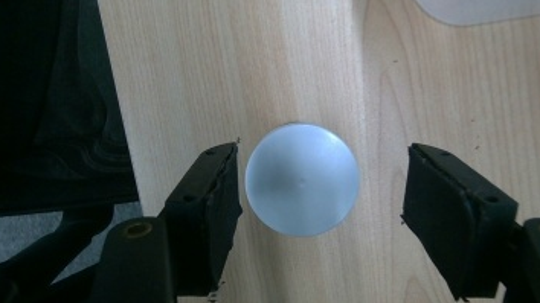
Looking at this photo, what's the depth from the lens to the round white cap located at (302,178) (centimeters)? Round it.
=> Roughly 12 cm.
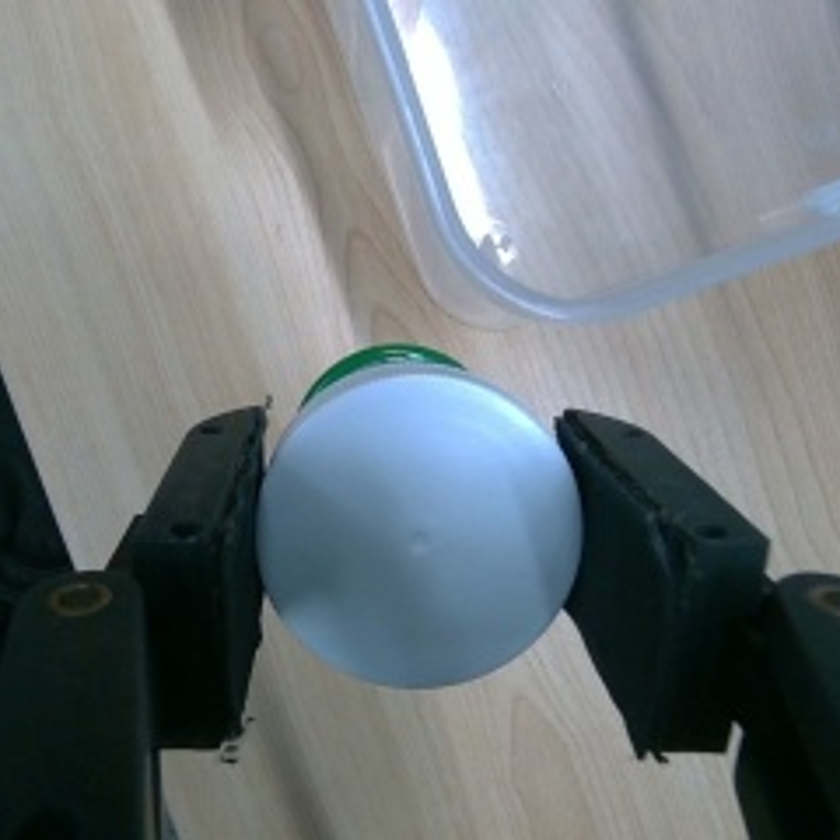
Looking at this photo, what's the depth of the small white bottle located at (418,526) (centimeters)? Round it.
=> Roughly 9 cm.
